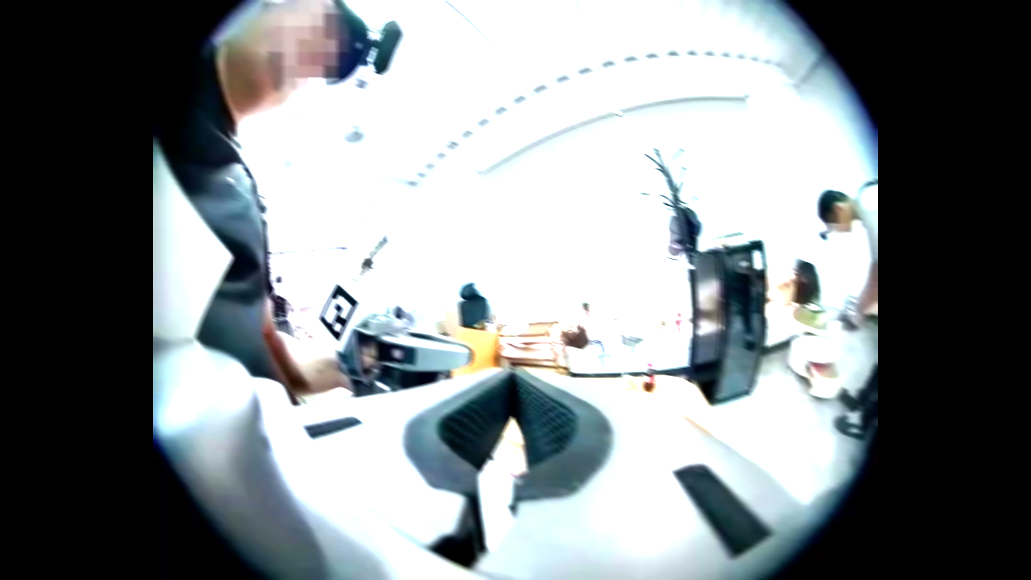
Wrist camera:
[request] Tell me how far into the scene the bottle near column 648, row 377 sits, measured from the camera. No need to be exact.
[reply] 0.6 metres from the camera.
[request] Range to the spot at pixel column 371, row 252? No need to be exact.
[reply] The camera is 4.1 metres from the spot at pixel column 371, row 252.
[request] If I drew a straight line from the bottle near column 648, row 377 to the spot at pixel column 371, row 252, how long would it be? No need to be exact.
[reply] I get 6.1 metres.
